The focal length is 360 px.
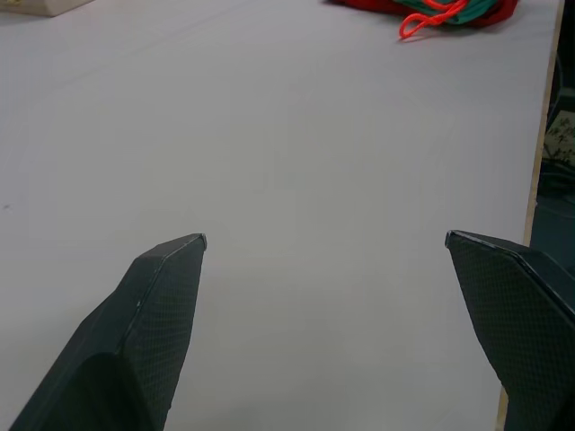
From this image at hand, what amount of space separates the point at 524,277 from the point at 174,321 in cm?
7.2

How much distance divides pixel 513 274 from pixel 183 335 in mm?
72

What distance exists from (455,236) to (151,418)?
84 mm

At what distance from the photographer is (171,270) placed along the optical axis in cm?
7.6

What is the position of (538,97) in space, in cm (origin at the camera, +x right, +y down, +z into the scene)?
(22.3, -10.4, 30.7)

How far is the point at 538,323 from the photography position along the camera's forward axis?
64 millimetres

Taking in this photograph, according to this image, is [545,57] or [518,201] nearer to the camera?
[518,201]

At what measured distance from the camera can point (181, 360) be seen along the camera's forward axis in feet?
0.258

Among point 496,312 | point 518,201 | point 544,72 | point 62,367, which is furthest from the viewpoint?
point 544,72

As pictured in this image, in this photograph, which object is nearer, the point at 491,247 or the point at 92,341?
the point at 92,341

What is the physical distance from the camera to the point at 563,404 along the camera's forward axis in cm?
5.8

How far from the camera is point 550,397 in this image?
0.200 feet

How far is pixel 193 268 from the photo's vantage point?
91mm

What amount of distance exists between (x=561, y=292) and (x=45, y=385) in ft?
0.290

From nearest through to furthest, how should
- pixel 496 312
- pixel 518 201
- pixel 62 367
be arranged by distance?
pixel 62 367 < pixel 496 312 < pixel 518 201

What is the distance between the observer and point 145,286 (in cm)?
6.6

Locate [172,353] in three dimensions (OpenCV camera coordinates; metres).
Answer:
(-0.024, 0.029, 0.073)

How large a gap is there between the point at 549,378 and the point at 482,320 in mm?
22

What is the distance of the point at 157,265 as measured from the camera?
0.236 feet

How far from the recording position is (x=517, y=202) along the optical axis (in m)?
0.213

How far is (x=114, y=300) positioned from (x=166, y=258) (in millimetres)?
14

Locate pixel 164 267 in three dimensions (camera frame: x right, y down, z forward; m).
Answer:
(-0.025, 0.011, 0.073)

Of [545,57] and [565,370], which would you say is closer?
[565,370]
